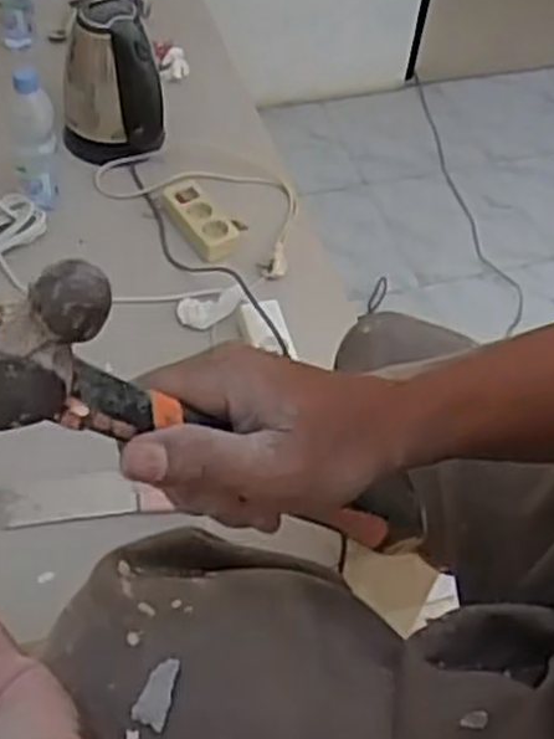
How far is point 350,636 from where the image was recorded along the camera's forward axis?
559 mm

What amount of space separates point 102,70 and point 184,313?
0.449m

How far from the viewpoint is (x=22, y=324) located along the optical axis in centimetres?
31.5

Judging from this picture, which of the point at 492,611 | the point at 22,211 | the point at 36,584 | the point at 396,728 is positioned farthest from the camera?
the point at 22,211

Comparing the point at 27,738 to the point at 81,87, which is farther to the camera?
the point at 81,87

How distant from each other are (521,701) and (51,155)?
1060 millimetres

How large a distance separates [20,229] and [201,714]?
3.258 feet

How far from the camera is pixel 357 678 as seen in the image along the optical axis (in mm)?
526

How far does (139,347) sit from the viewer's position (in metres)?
1.250

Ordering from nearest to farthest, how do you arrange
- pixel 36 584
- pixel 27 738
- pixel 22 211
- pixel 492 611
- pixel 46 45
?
pixel 27 738
pixel 492 611
pixel 36 584
pixel 22 211
pixel 46 45

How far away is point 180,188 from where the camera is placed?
1.415m

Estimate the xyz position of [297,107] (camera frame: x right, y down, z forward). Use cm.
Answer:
(6.2, -78.8, 280.4)

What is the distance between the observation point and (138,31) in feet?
4.355

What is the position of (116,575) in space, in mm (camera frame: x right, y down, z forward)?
(-93, 119, 554)

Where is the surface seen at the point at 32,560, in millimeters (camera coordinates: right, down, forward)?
(-270, 210, 1054)

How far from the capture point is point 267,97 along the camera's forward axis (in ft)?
9.031

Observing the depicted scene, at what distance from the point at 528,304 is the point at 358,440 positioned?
212.6 cm

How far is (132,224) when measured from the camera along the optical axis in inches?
55.78

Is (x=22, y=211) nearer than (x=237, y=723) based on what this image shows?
No

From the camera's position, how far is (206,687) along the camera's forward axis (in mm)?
489

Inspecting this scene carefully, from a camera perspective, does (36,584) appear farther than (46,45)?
No

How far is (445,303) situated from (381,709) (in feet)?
6.529

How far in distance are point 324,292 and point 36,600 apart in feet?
4.838
